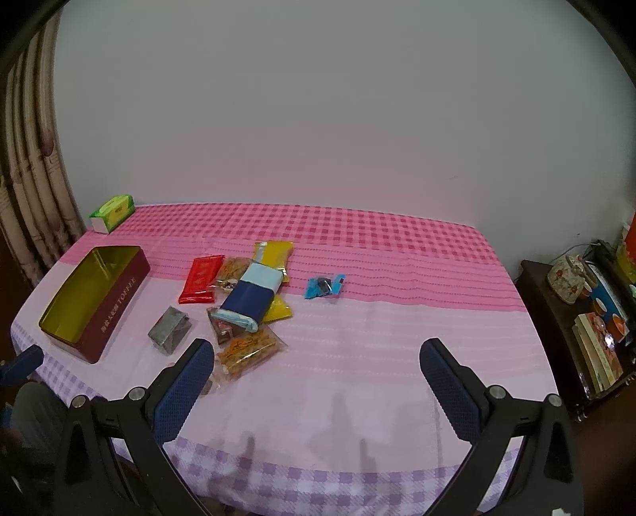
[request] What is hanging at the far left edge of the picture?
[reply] It is a beige-brown curtain.
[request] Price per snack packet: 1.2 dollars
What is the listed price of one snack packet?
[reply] 1.2 dollars
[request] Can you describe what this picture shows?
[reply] A robot's two dark grippers reach toward a table with a pink and white checked cloth, which holds several snack packets and boxes, against a plain pale wall.
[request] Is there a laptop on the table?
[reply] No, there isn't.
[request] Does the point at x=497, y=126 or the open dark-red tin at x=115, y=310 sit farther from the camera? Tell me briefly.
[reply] It would be the point at x=497, y=126.
